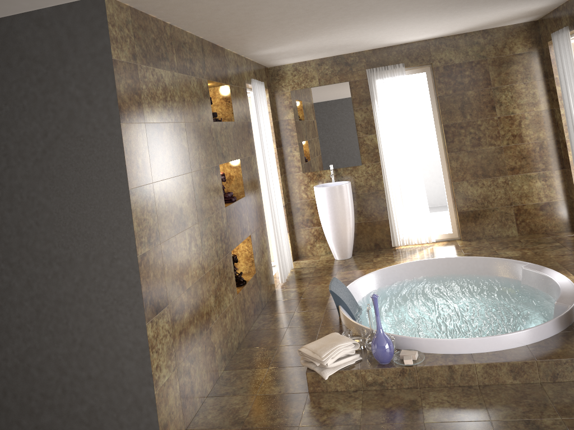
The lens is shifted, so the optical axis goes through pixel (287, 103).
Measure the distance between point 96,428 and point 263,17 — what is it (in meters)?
2.76

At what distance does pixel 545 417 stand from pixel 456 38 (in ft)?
14.2

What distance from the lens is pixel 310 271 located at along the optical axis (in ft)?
18.2

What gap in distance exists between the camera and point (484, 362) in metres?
2.80

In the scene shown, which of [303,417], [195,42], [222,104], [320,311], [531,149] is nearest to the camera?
[303,417]

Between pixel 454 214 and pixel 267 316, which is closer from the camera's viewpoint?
pixel 267 316

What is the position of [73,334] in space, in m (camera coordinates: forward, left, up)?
(2.63, 1.16, -1.26)

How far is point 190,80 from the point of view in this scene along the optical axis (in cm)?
368

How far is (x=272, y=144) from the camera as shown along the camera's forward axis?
227 inches

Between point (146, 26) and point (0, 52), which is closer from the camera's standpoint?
point (0, 52)

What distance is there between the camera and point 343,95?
619 cm

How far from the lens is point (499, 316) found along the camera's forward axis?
3.48 m

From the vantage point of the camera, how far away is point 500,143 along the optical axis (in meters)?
5.81

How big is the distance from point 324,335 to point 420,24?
10.1ft

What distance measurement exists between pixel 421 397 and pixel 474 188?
3.50m

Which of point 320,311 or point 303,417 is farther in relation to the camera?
point 320,311

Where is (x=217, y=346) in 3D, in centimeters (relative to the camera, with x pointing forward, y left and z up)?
(339, 49, -170)

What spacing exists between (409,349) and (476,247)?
9.27ft

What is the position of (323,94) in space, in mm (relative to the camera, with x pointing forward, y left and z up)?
(6243, -473, 121)

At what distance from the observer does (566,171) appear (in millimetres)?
5626

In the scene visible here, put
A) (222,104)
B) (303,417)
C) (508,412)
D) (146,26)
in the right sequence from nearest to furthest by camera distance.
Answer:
(508,412) → (303,417) → (146,26) → (222,104)

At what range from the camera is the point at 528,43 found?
579 centimetres

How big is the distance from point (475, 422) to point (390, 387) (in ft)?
1.79
